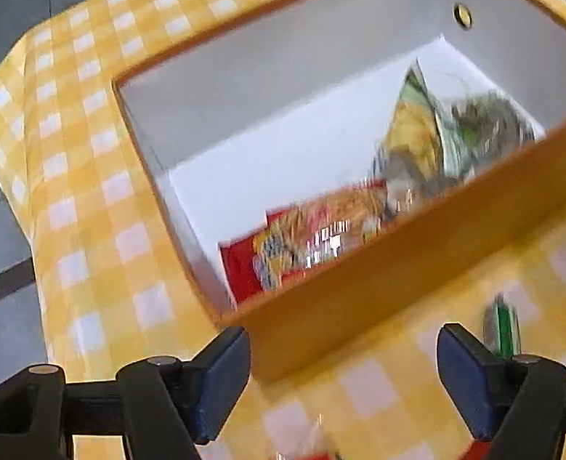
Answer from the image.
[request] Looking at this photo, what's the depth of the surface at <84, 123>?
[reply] 51.6 centimetres
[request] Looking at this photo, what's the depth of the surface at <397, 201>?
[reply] 35.4 centimetres
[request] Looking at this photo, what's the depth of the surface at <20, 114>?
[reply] 62.8 centimetres
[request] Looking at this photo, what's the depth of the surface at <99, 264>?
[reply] 42.2 centimetres
